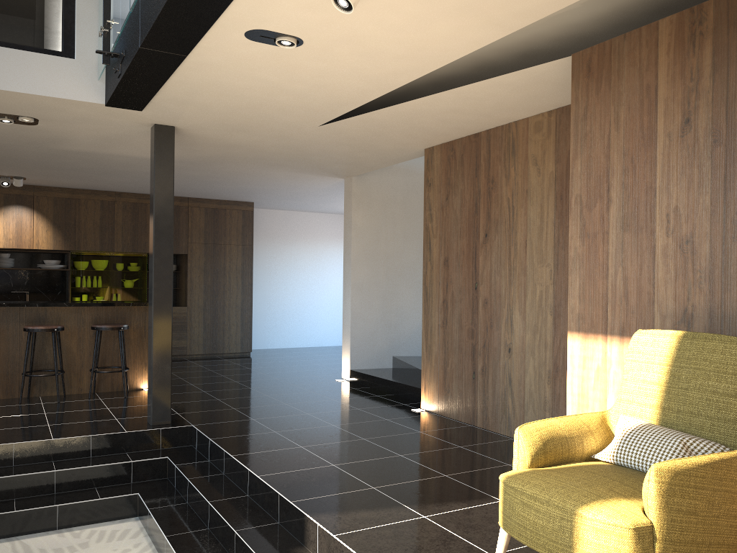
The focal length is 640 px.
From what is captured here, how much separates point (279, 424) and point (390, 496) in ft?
7.04

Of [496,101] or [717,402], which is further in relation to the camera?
[496,101]

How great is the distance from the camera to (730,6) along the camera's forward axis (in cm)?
300

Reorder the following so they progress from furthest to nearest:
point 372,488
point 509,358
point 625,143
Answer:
1. point 509,358
2. point 372,488
3. point 625,143

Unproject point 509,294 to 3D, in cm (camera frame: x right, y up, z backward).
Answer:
(121, -8, -546)

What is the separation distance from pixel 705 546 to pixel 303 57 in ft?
10.9

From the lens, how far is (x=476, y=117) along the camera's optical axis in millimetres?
5336

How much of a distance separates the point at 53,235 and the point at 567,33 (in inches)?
322

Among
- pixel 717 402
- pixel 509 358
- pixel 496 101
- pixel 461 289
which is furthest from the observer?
pixel 461 289

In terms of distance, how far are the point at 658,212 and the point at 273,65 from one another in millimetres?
2488

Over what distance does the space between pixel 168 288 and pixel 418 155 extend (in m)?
3.01

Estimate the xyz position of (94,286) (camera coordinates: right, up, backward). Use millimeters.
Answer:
(-4443, -16, -10353)

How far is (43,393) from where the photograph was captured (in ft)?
23.1

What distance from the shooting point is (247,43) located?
12.3 feet

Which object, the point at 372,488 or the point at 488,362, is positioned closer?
the point at 372,488

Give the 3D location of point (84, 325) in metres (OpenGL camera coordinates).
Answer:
(-3.23, -0.46, -7.25)

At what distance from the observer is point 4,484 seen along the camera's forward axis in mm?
4769

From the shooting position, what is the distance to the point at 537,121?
17.0 feet

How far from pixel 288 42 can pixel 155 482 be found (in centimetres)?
363

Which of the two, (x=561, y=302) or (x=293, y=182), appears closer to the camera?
(x=561, y=302)

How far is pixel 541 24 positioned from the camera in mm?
4180

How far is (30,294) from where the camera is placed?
10.2m

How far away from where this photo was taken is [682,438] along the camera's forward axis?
269 centimetres
